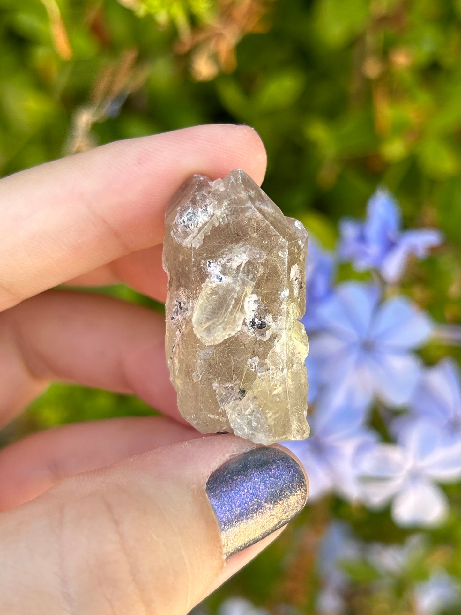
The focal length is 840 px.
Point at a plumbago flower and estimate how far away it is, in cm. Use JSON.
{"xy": [369, 343], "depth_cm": 16.8}
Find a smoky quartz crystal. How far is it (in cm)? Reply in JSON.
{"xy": [235, 309], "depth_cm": 12.7}
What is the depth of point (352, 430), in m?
0.164
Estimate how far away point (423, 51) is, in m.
0.189
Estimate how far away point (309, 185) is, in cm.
20.9
